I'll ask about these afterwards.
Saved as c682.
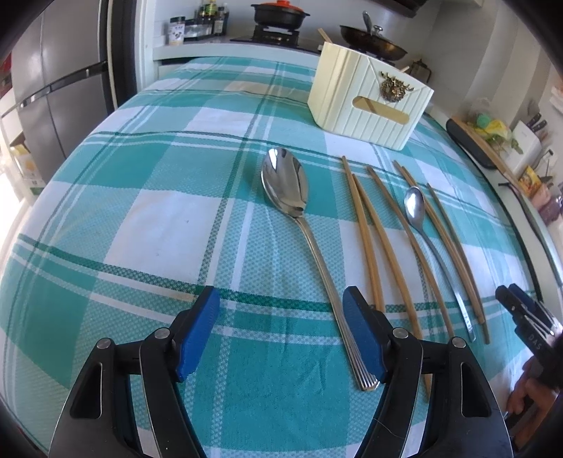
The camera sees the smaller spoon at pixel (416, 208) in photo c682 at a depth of 19.4 centimeters.
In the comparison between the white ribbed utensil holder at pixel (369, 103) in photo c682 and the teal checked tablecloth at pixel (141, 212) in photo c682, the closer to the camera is the teal checked tablecloth.
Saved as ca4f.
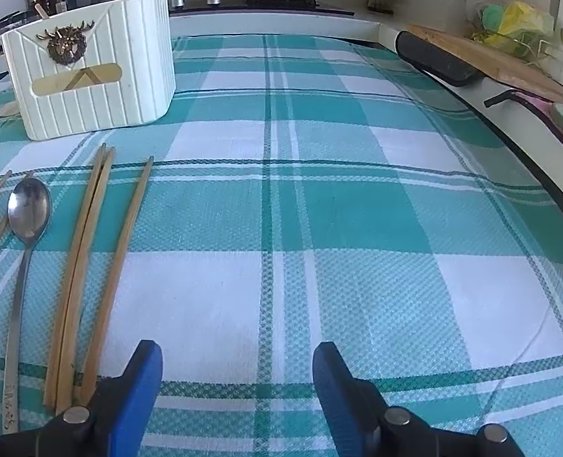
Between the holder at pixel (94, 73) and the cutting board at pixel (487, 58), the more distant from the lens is the cutting board.
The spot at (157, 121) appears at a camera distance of 31.8 centimeters.
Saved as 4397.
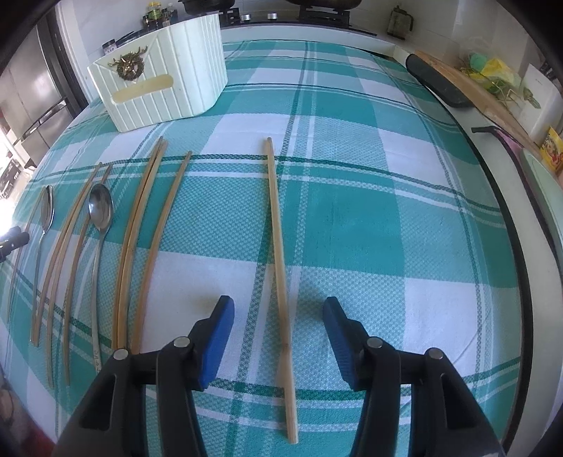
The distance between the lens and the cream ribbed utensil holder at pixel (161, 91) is 17.6 centimeters.
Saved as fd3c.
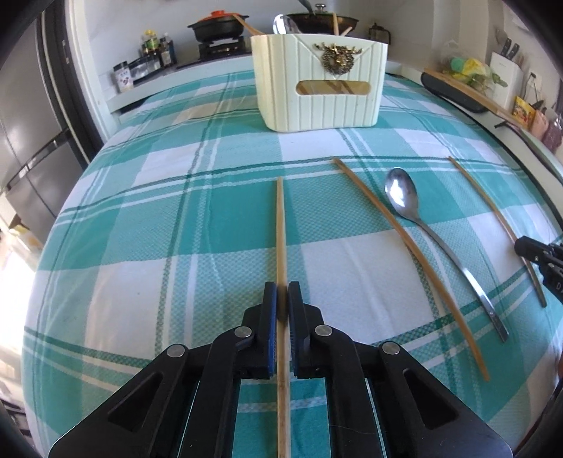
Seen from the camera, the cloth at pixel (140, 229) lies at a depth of 16.6 centimeters.
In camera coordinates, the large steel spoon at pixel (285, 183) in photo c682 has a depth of 17.2 centimeters.
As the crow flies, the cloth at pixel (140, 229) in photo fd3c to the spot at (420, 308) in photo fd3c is 22.6 centimeters.
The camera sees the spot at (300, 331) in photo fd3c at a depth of 8.0 centimeters.
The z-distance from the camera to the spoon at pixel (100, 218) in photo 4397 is 14.4 centimeters.
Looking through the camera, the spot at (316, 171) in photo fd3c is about 19.6 centimeters away.
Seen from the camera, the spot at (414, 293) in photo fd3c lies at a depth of 11.8 centimeters.
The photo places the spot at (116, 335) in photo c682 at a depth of 9.4 centimeters.
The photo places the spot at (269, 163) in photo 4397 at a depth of 17.4 centimeters.
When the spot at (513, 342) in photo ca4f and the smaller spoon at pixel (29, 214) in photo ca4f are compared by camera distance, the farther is the smaller spoon at pixel (29, 214) in photo ca4f.
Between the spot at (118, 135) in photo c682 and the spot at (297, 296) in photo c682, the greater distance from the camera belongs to the spot at (118, 135) in photo c682.
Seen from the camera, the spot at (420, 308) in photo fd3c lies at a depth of 11.1 centimeters.
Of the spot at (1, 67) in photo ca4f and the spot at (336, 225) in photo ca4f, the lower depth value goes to the spot at (336, 225) in photo ca4f.
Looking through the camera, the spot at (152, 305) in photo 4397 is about 12.4 centimeters away.
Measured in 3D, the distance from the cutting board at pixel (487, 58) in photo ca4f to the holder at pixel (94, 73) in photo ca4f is 47.1 centimeters.
